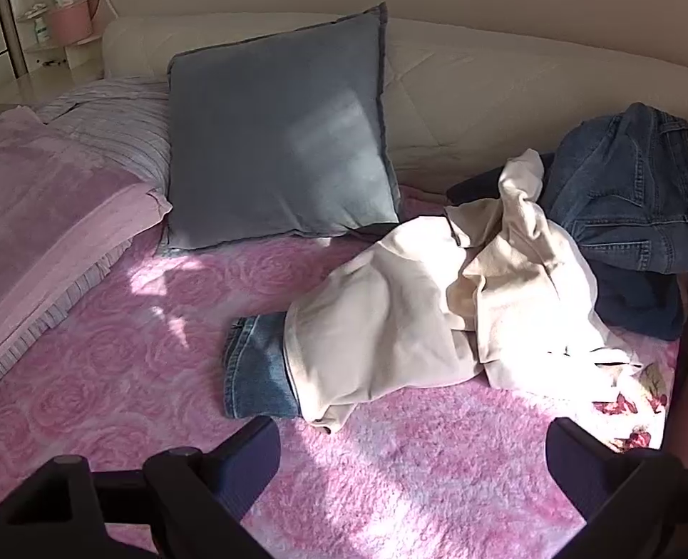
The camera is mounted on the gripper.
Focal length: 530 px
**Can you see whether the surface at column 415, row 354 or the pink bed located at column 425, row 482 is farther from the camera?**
the surface at column 415, row 354

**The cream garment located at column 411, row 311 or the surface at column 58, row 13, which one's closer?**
the cream garment located at column 411, row 311

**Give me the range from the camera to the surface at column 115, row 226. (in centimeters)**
83.2 cm

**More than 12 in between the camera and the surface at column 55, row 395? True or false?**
true

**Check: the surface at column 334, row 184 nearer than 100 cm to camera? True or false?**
true

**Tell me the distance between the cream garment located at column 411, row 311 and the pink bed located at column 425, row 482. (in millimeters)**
212 mm

